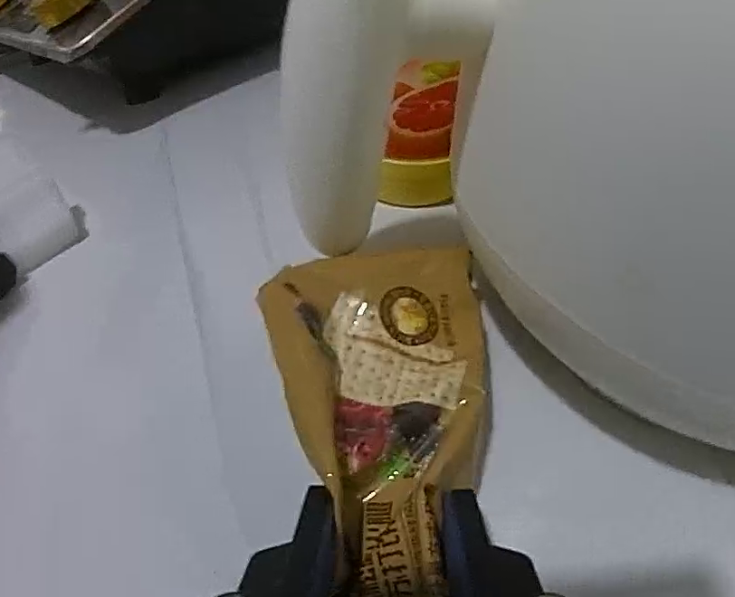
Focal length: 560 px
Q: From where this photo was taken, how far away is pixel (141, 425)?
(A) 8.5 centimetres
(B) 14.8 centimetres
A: (B)
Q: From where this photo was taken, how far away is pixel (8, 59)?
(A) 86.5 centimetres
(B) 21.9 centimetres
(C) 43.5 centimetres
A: (C)
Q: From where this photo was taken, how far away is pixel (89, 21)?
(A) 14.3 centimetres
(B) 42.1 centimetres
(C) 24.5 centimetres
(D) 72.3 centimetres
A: (C)
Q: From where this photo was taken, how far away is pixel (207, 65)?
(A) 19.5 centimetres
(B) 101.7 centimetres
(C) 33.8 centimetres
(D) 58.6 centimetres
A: (C)
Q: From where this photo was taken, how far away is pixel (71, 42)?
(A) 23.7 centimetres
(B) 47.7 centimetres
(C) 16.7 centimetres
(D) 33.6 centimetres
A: (A)
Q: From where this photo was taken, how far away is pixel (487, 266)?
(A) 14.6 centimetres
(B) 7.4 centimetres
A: (A)
